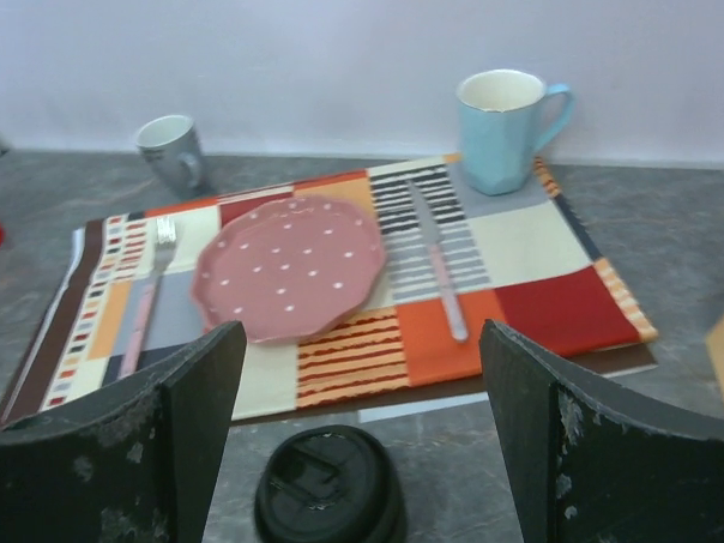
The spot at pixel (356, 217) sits 502 millimetres from the camera.
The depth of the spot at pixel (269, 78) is 602 millimetres.
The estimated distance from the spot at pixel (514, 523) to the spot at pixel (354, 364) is 165 millimetres.
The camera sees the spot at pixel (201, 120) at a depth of 680 millimetres.
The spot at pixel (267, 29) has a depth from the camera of 554 millimetres.
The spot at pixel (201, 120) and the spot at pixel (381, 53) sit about 294 millimetres from each other.
